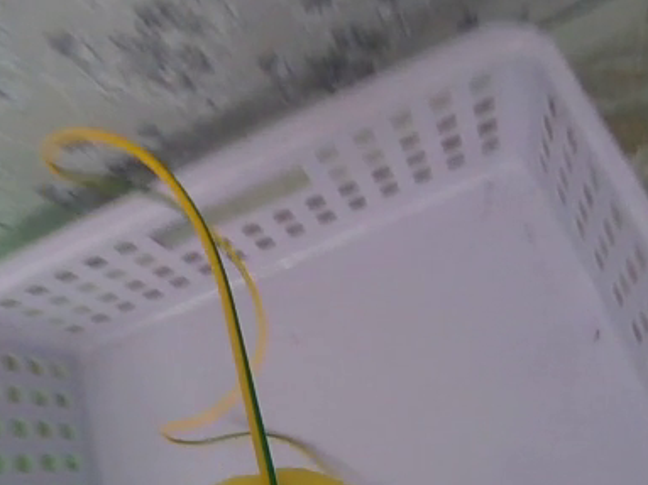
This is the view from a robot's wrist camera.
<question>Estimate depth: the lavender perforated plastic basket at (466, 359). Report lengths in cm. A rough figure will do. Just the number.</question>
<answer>28</answer>
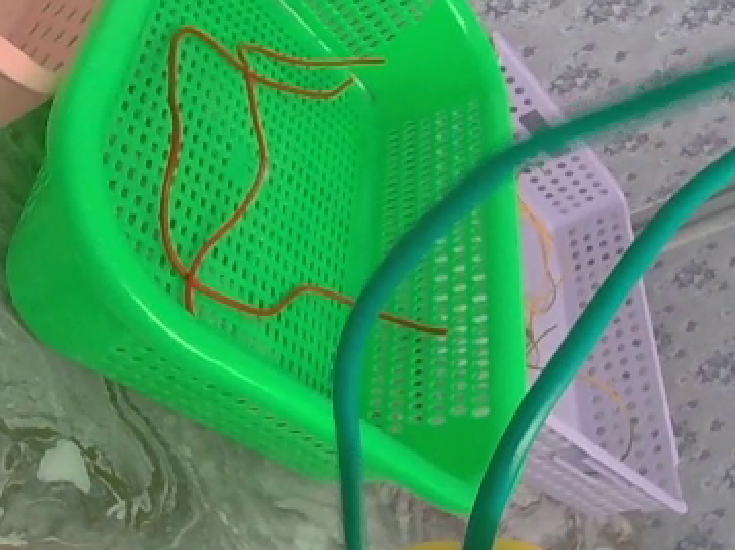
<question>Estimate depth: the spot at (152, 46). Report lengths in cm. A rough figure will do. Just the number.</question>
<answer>43</answer>
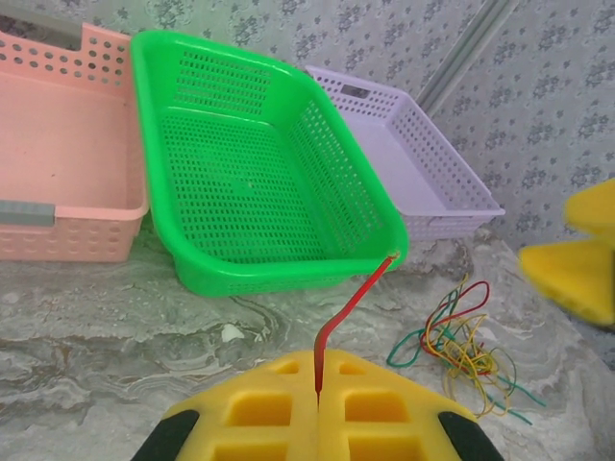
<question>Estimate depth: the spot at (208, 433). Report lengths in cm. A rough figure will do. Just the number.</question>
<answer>6</answer>
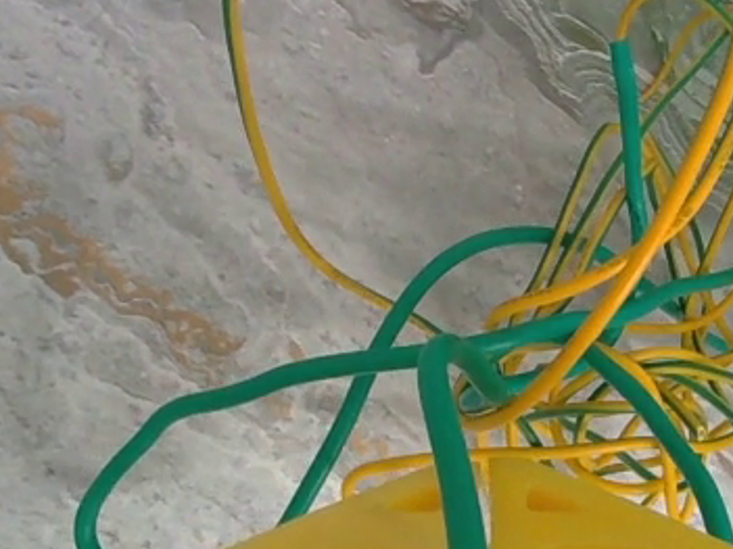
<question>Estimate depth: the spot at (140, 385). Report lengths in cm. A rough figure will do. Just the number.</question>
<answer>15</answer>
